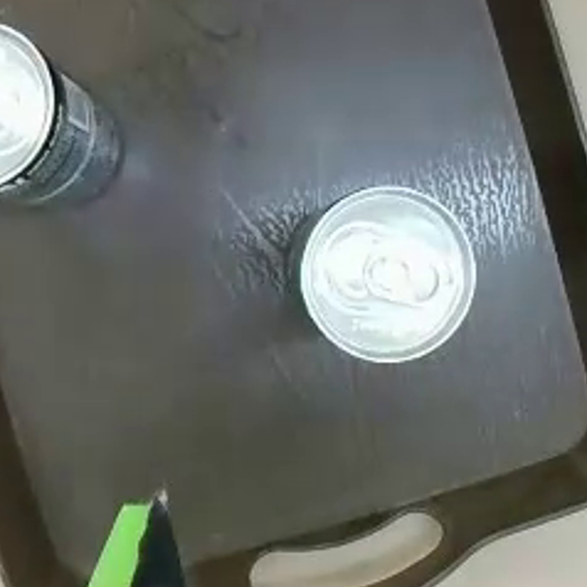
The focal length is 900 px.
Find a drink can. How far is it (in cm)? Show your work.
Position in the image: (385, 262)
Edge pixels: (348, 196), (427, 355)
Size in the image = √((427 − 348)² + (355 − 196)²) = 178 px
Real size ≈ 5.2 cm
Distance = focal length × real size ÷ size in the image = 900 × 5.2 ÷ 178 = 26.3 cm
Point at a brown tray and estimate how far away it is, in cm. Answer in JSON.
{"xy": [129, 348], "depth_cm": 36.9}
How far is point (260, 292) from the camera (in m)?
0.37
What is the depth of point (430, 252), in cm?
26.1
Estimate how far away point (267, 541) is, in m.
0.37
